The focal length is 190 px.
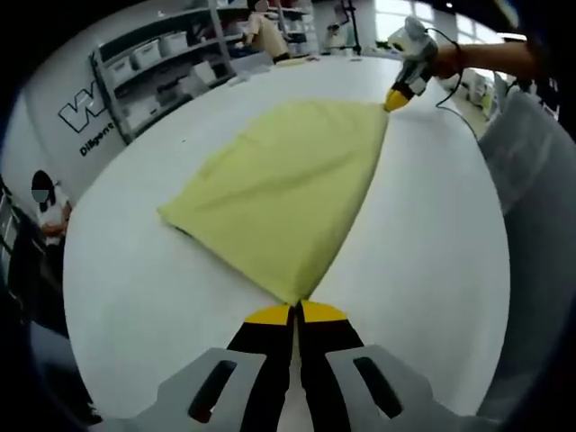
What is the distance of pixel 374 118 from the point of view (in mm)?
269

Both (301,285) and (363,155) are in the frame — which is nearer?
(301,285)

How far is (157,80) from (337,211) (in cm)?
288.3

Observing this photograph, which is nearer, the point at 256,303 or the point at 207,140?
the point at 256,303

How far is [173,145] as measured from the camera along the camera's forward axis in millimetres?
370

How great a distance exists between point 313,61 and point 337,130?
1250 mm

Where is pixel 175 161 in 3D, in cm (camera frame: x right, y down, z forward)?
(-22.3, -10.3, 30.4)

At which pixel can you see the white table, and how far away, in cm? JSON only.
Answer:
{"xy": [432, 252], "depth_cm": 12.4}

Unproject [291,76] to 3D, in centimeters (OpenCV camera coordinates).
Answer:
(-0.6, -59.7, 66.1)

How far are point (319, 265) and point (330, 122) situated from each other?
0.22 m

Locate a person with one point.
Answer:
(49, 211)

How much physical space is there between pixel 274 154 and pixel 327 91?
0.33m

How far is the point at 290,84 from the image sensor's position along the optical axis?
1.755 ft

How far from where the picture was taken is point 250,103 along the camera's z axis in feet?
1.46

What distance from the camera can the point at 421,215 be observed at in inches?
5.85

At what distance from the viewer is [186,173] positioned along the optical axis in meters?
0.26

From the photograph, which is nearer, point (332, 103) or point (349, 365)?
point (349, 365)

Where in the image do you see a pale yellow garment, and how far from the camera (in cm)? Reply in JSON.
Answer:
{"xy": [288, 184], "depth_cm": 18.8}

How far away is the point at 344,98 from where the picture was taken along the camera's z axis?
0.37 metres

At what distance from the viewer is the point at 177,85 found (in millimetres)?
1839
